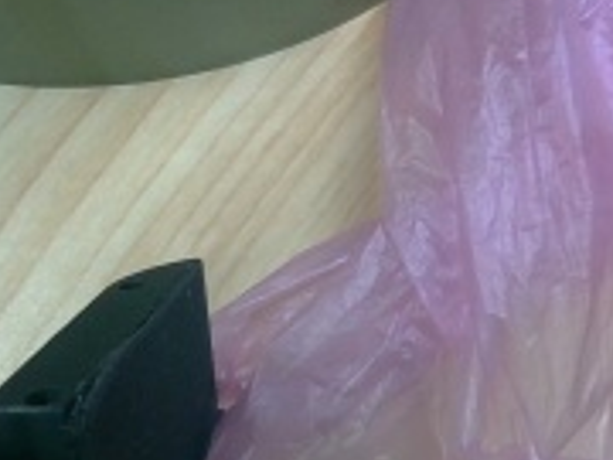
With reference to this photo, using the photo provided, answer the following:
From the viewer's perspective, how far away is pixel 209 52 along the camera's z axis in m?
0.136

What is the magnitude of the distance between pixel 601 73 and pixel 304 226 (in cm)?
5.6

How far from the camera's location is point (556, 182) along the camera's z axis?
110 mm

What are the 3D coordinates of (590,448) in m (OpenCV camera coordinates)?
(0.035, 0.027, 0.086)

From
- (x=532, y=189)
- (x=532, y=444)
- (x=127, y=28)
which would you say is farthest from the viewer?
(x=127, y=28)

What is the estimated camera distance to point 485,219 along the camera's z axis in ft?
0.350

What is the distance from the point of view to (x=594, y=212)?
10.5cm

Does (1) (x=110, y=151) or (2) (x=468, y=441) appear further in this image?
(1) (x=110, y=151)

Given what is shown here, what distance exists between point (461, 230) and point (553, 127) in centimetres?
2.6

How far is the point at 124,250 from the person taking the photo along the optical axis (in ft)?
0.397

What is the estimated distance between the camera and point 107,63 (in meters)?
0.136

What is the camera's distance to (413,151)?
4.52 inches

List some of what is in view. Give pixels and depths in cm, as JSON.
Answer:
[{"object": "bag", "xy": [577, 233], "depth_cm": 10.3}]

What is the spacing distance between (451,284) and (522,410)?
0.020 m

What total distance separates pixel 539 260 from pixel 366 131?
3.8 cm

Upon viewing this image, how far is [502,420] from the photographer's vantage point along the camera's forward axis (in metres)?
0.090

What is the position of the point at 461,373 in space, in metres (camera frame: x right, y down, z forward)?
(0.020, 0.019, 0.093)

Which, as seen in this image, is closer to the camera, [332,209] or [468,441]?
[468,441]
